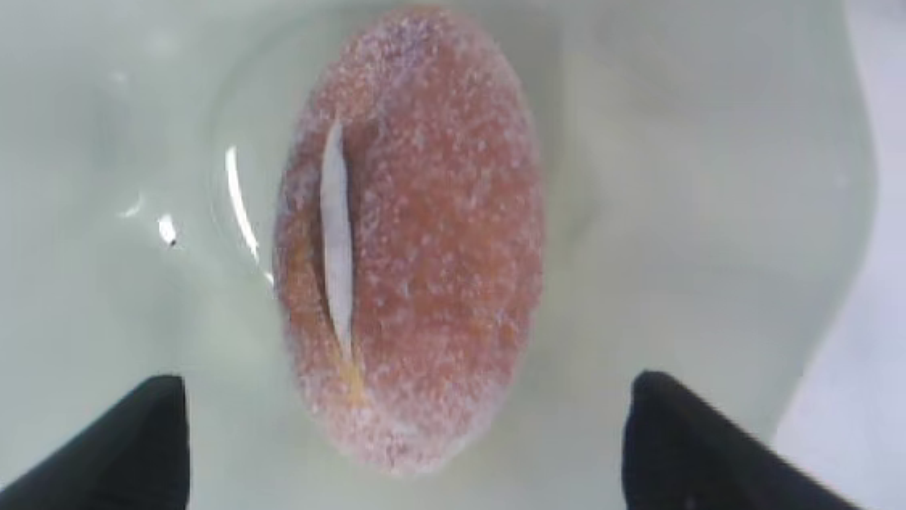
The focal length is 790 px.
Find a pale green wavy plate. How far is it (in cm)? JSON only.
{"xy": [37, 184], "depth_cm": 19.2}
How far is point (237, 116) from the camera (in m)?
0.217
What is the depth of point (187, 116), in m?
0.216
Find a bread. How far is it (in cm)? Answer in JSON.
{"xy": [411, 242], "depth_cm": 16.0}
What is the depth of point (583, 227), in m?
0.222
